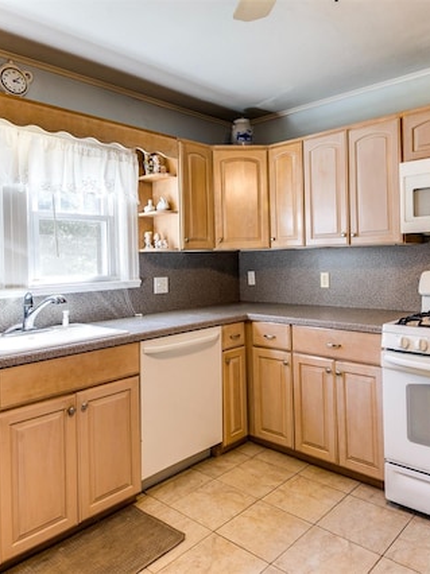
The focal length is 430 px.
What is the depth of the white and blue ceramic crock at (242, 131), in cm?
327.1
